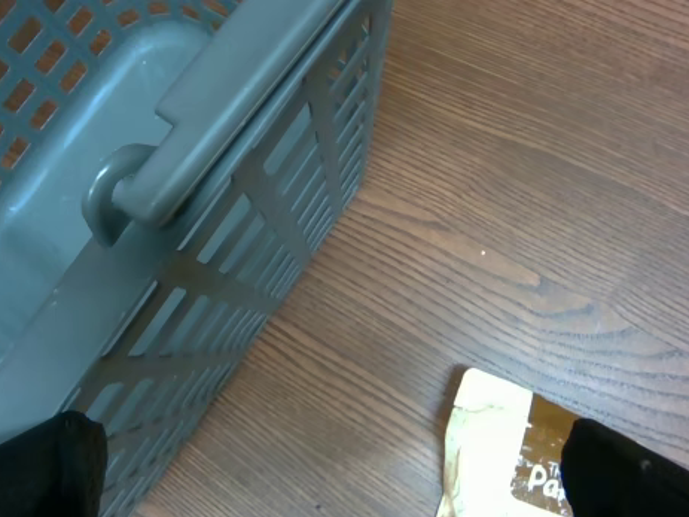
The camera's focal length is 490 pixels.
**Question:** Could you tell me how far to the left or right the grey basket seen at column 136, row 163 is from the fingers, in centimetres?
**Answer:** left by 3.4 cm

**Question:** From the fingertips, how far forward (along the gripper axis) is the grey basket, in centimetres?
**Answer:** 1.6 cm

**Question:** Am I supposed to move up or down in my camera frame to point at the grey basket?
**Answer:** up

